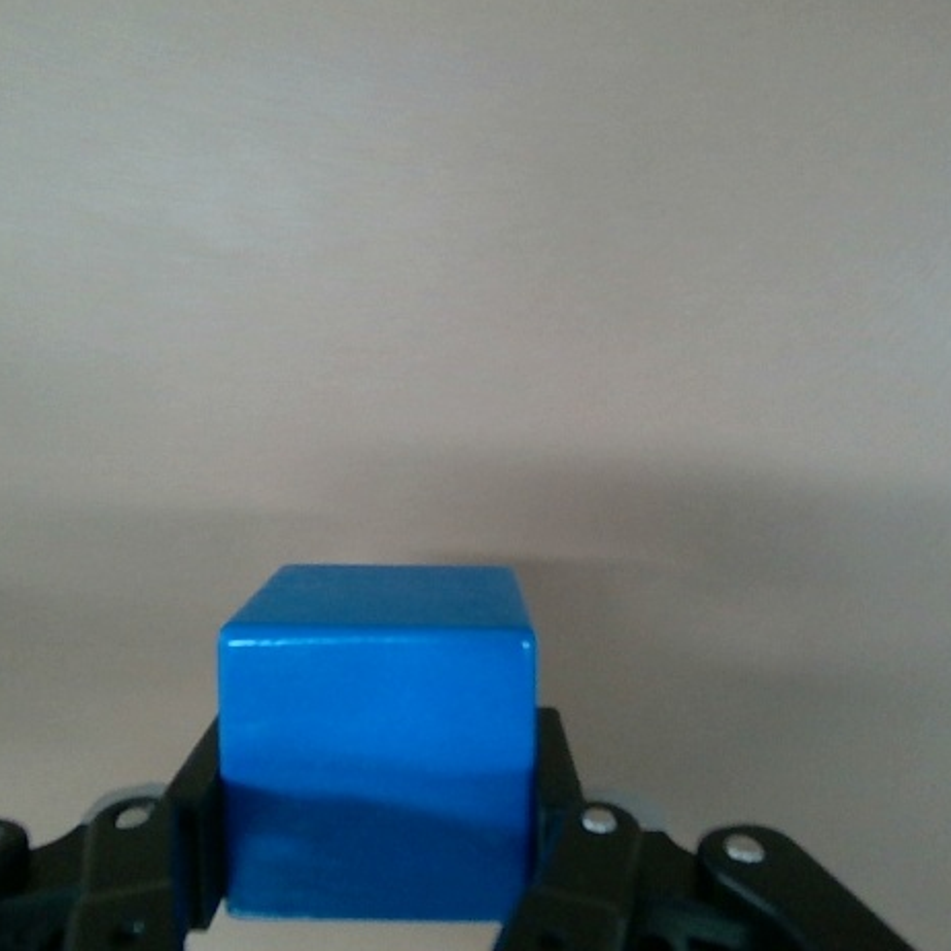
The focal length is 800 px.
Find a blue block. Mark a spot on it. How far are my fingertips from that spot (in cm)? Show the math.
Where the fingertips would meet: pixel (395, 750), depth ≈ 16.4 cm
Blue block: pixel (375, 684), depth ≈ 12.7 cm
Ahead = object depth - fingertip depth = 12.7 - 16.4 = -3.7 cm
Right of the fingertips ≈ -0.1 cm
Down from the fingertips ≈ -2.4 cm
Straight-line distance = √(ahead² + right² + down²) = √((-3.7)² + (-0.1)² + (-2.4)²) = 4.4 cm
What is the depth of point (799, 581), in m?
0.252
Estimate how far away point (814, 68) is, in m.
0.230
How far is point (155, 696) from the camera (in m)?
0.271
